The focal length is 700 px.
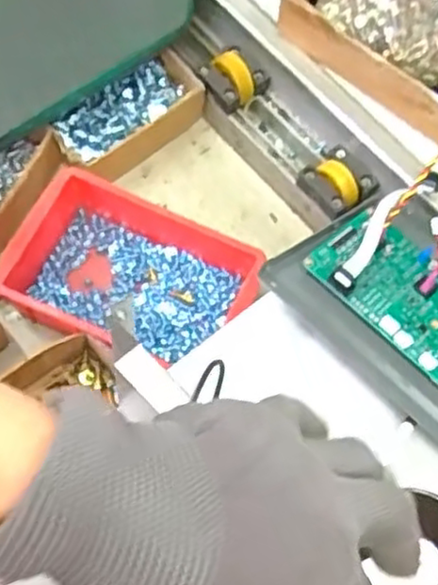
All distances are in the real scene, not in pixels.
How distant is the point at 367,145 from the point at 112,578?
56.2cm

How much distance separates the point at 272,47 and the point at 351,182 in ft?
0.50

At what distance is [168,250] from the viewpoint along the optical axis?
666 millimetres

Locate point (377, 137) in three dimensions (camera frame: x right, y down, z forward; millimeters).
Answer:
(142, -136, 665)

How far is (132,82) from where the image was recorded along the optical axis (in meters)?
0.73

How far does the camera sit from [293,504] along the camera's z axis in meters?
0.20

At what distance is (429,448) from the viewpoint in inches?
20.31

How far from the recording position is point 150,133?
0.69 metres

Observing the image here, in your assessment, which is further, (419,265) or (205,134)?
(205,134)

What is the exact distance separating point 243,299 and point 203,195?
0.16 meters

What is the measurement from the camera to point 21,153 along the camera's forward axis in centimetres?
69.9

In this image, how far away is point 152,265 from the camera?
2.171 ft

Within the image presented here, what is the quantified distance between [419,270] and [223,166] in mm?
245

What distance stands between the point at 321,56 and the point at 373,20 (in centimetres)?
5.9

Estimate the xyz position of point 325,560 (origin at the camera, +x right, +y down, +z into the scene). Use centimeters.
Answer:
(3.1, 7.7, 19.2)

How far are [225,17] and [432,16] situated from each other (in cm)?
20.8

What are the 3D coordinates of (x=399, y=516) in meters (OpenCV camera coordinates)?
(0.064, 0.079, 0.241)

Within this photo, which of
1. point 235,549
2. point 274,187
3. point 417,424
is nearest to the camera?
point 235,549

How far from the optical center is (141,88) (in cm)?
73.8

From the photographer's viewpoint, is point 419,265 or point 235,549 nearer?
point 235,549

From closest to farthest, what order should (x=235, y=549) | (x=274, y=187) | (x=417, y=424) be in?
(x=235, y=549) → (x=417, y=424) → (x=274, y=187)

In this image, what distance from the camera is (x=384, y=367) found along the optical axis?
0.54m
